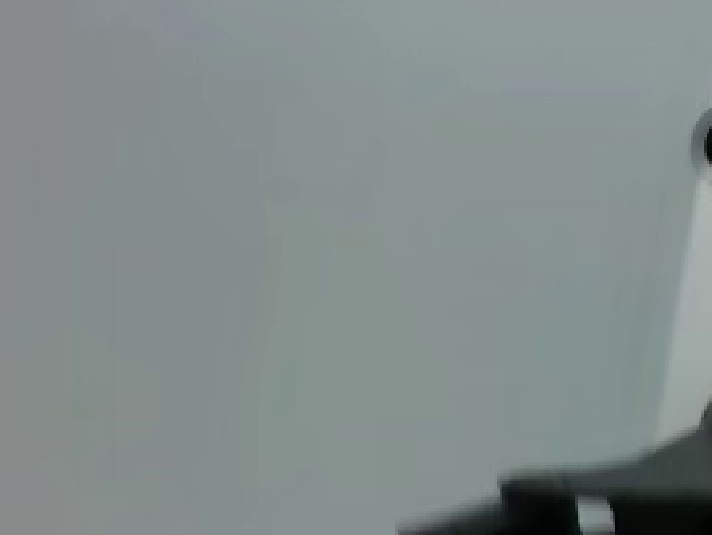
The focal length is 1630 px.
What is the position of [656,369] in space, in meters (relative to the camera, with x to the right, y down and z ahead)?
(0.152, 0.052, 0.830)

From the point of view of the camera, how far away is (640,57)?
0.845 m

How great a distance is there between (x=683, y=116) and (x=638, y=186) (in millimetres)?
41

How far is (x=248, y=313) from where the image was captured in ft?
2.838

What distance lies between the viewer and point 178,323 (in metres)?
0.871

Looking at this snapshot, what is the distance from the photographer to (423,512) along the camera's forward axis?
0.838 m

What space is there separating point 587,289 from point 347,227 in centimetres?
12.8

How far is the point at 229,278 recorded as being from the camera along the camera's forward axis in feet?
2.849

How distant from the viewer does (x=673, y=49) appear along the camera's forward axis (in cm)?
84.4

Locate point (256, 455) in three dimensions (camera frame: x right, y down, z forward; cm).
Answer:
(-5.2, 9.9, 85.7)

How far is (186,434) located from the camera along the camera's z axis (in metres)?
0.864

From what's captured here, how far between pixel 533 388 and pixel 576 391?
0.071 ft

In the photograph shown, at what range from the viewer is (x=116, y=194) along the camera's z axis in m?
0.883

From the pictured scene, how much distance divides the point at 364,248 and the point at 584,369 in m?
0.130

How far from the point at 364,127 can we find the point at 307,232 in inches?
2.44

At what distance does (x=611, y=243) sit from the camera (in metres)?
0.840

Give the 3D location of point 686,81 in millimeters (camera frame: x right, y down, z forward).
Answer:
(166, -93, 842)

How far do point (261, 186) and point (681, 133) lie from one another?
0.217 meters
